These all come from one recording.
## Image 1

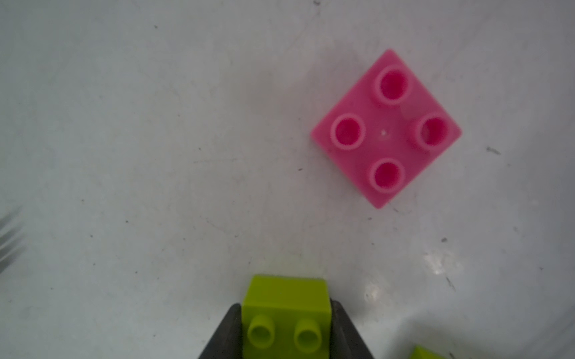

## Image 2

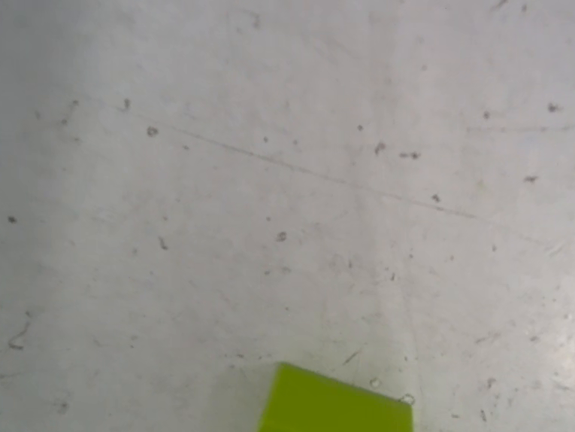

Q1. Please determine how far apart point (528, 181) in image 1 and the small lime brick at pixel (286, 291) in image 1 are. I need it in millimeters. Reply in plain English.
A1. My estimate is 97 mm.

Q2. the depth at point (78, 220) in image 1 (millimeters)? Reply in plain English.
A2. About 101 mm.

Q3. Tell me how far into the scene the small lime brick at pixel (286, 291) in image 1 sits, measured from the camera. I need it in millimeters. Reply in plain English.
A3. That's 85 mm.

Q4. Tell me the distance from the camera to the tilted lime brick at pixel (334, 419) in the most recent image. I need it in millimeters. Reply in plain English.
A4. It's 92 mm away.

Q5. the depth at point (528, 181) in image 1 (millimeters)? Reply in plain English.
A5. Approximately 83 mm.

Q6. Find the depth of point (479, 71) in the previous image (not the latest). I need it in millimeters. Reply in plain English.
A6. It's 80 mm away.

